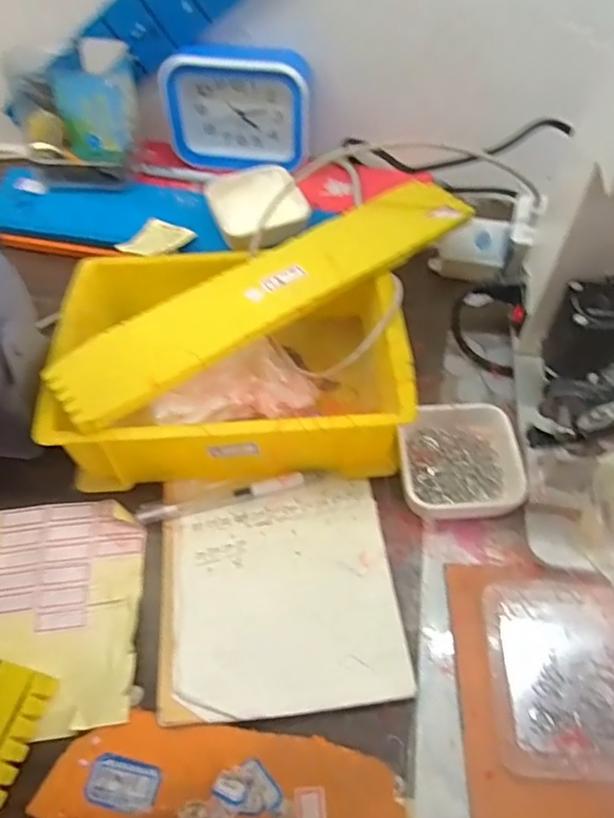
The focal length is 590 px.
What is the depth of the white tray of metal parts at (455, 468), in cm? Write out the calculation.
Endpoints: (399, 461), (522, 461)
Real size ≈ 8.8 cm
Size in the image = 522 − 399 = 123 px
Depth = focal length × real size / size in the image = 590 × 8.8 / 123 = 42.2 cm
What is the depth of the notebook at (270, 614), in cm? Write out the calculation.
Endpoints: (157, 673), (414, 673)
Real size ≈ 16.7 cm
Size in the image = 414 − 157 = 257 px
Depth = focal length × real size / size in the image = 590 × 16.7 / 257 = 38.3 cm
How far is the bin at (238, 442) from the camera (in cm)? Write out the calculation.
Endpoints: (39, 387), (416, 377)
Real size ≈ 28.3 cm
Size in the image = √((416 − 39)² + (387 − 377)²) = 377 px
Depth = focal length × real size / size in the image = 590 × 28.3 / 377 = 44.3 cm
